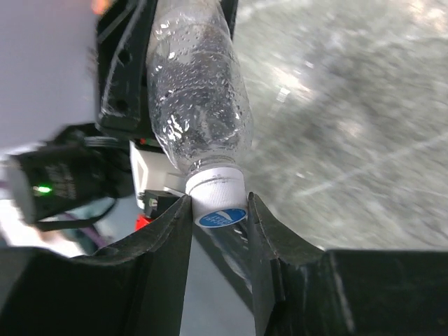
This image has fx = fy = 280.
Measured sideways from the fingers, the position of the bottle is 1.0 centimeters left.
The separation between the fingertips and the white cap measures 1.6 centimeters.
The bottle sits 14.3 centimeters from the camera.
